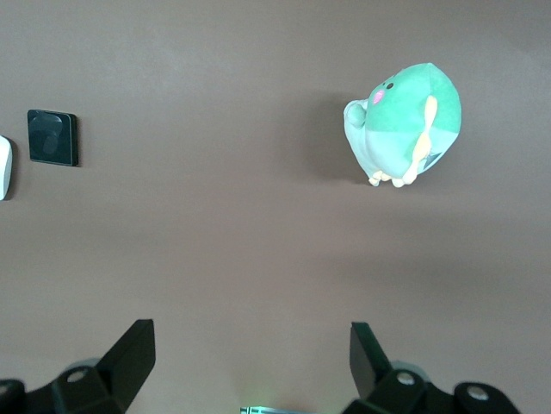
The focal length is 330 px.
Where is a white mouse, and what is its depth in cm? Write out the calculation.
Pixel: (6, 155)
Opposite edges: (6, 139), (6, 193)
Size in pixels = 193 − 139 = 54 px
True size ≈ 9.4 cm
Distance = focal length × true size ÷ size in pixels = 330 × 9.4 ÷ 54 = 57.4 cm
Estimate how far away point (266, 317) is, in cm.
61.4
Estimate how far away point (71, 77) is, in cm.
52.6
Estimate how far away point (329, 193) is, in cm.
55.4
